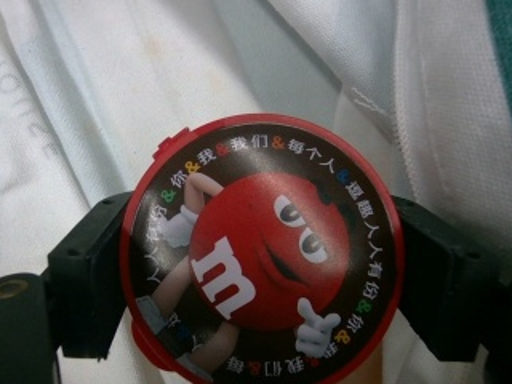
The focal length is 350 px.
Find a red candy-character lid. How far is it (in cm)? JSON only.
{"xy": [263, 248], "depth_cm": 6.7}
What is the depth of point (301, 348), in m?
0.065
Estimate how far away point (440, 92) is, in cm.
8.3
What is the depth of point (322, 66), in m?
0.154
